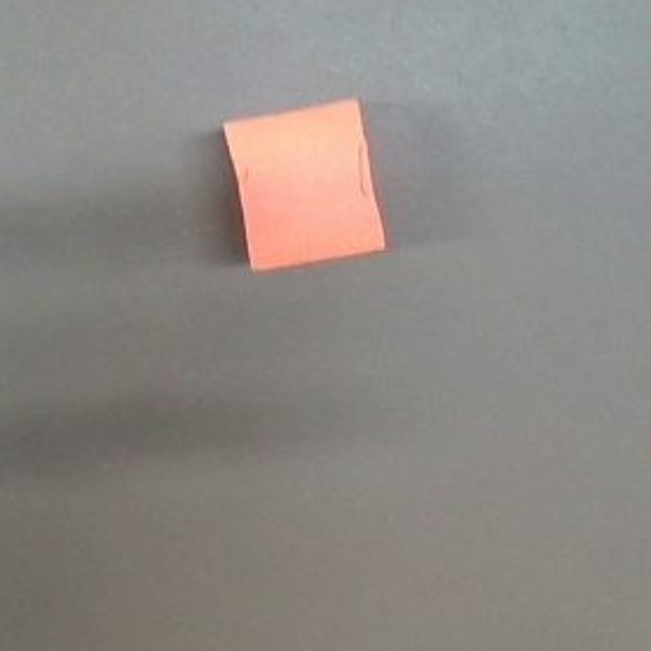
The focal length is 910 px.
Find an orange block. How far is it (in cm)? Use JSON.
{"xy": [307, 195], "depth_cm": 38.6}
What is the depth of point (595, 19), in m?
0.414
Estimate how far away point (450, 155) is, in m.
0.432
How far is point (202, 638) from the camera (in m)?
0.509
